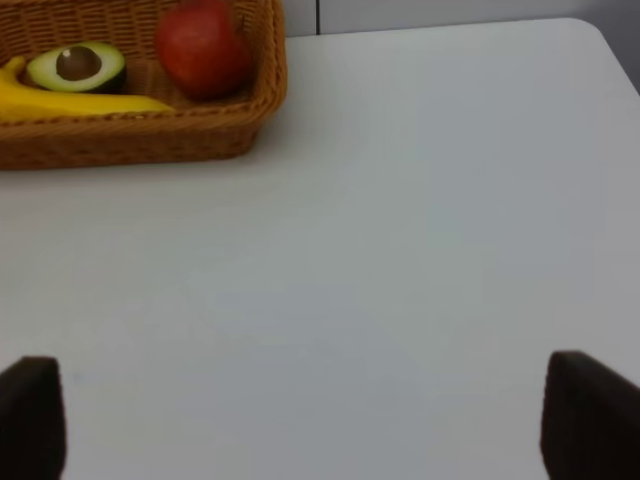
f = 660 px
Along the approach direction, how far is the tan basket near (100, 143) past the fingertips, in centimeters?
39.3 centimeters
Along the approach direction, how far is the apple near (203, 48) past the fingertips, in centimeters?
44.4 centimeters
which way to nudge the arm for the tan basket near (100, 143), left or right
Left
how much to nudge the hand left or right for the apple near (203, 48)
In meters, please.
0.067 meters to the left
